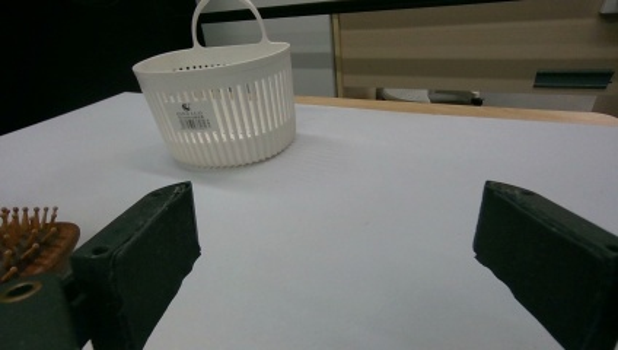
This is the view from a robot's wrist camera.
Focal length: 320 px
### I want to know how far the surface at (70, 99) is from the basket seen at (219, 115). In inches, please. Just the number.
53

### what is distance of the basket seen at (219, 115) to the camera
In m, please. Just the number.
0.29

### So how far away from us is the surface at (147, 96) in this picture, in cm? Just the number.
31

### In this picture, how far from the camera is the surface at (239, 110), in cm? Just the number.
29

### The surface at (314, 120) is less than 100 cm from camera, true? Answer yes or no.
yes

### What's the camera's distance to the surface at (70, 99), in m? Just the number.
1.28

